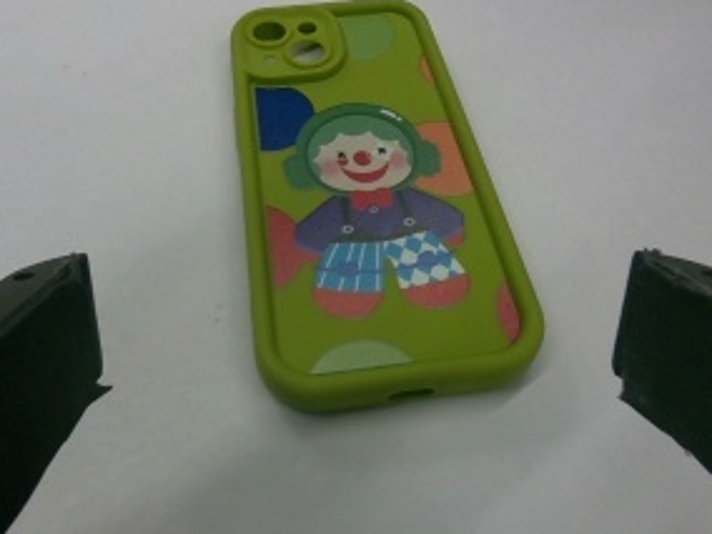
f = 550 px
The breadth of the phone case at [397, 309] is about 7.5 centimeters.
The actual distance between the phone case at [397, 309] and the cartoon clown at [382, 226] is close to 2.6 centimeters.
